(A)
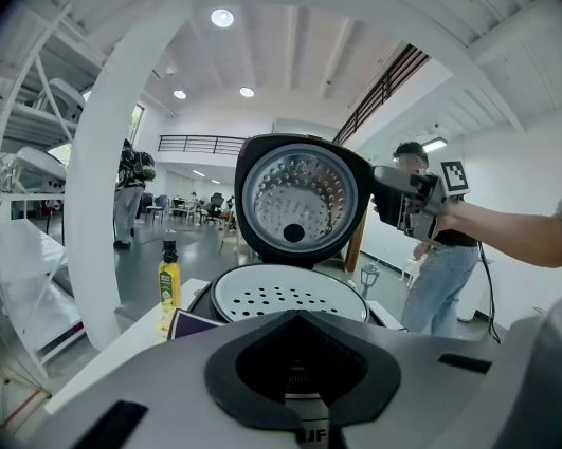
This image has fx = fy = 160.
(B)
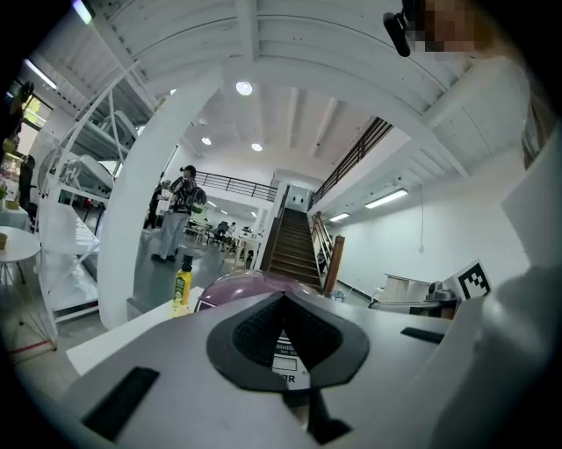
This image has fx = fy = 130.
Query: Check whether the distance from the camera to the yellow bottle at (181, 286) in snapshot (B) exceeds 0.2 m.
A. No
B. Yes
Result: B. Yes
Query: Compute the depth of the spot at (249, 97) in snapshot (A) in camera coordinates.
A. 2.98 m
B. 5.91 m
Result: B. 5.91 m
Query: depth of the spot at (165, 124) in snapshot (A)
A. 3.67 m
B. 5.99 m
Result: B. 5.99 m
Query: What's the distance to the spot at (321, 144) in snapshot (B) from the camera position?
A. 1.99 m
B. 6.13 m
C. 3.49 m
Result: B. 6.13 m
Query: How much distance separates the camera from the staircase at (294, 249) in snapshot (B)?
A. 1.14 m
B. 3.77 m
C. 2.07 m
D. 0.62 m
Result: B. 3.77 m
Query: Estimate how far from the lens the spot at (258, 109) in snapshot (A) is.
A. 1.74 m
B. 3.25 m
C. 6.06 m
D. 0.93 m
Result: C. 6.06 m
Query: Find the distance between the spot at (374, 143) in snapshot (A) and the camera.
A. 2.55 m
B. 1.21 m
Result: A. 2.55 m
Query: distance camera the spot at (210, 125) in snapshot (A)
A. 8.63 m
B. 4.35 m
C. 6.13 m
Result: C. 6.13 m
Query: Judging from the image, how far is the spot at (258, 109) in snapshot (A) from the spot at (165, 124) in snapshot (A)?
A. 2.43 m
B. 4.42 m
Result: B. 4.42 m
